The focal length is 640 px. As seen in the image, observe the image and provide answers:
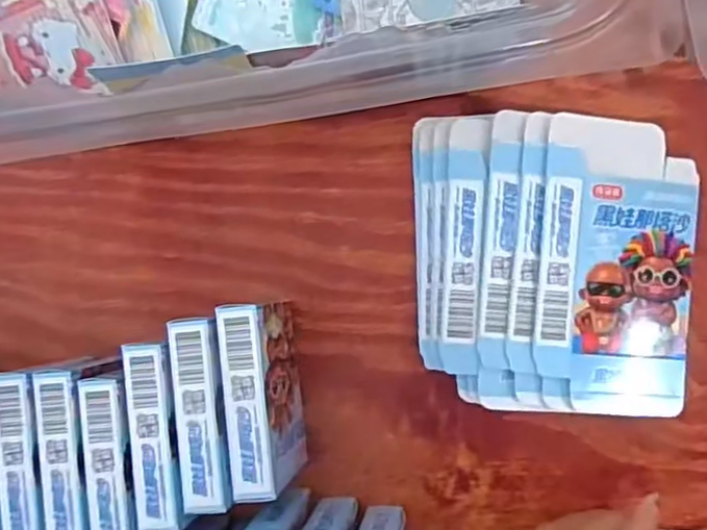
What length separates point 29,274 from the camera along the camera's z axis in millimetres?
389

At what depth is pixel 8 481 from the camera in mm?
317

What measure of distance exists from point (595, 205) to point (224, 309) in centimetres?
19.1

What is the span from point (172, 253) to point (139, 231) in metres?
0.023

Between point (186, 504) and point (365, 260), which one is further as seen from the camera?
point (365, 260)

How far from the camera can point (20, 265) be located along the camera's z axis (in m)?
0.388

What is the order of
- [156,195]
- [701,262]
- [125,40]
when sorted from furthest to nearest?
[156,195] > [701,262] > [125,40]

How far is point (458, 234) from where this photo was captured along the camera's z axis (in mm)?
332

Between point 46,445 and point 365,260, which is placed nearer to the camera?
point 46,445

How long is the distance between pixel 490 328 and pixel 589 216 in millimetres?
75

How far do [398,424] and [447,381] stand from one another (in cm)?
3.6

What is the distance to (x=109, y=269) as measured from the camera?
1.261 ft

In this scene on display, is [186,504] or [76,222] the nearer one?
[186,504]

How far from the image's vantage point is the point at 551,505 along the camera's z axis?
1.122 ft

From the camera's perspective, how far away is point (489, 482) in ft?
1.137

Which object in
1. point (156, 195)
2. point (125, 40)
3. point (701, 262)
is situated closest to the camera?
point (125, 40)

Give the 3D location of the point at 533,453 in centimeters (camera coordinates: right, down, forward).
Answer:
(9.7, 10.2, 34.3)

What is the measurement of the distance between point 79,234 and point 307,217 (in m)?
0.140

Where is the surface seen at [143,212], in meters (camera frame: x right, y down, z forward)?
(-0.125, -0.031, 0.376)

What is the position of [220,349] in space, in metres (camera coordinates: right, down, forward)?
(-0.063, 0.040, 0.300)

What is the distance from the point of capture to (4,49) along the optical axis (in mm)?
305

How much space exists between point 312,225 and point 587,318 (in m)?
0.156

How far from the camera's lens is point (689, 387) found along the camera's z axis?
1.088 feet
